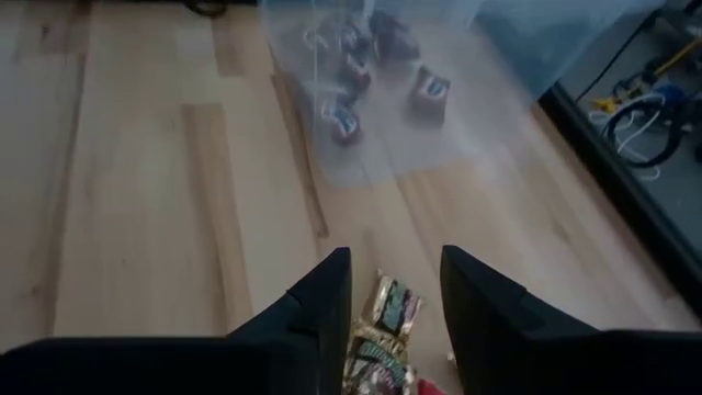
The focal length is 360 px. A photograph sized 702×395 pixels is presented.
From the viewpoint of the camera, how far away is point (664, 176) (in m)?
1.696

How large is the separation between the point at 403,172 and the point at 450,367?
13.4 centimetres

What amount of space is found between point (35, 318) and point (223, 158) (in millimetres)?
129

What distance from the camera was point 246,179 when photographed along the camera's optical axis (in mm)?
238

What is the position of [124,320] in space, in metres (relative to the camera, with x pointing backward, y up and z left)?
(-0.179, -0.062, 0.116)

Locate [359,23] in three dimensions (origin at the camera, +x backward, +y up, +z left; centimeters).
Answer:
(-34.1, 16.8, -0.5)

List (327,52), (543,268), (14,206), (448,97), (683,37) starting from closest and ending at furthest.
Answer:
(14,206) → (543,268) → (327,52) → (448,97) → (683,37)

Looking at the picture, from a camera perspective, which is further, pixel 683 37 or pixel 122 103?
pixel 683 37

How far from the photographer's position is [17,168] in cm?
21.1

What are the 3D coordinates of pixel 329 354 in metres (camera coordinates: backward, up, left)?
(-0.070, -0.031, 0.005)

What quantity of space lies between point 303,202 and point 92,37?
220mm

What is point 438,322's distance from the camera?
0.211m

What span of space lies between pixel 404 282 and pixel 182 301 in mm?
126

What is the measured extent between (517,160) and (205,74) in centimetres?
26.4

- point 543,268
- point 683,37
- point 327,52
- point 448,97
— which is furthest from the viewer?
point 683,37

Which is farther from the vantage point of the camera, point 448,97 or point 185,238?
point 448,97

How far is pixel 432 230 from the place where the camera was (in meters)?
0.245

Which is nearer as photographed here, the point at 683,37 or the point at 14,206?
the point at 14,206

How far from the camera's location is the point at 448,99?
0.326 metres

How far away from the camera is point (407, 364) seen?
189 millimetres

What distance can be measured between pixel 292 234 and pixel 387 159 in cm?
9.5

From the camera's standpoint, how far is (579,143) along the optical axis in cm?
31.6

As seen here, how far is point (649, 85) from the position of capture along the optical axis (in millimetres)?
2025
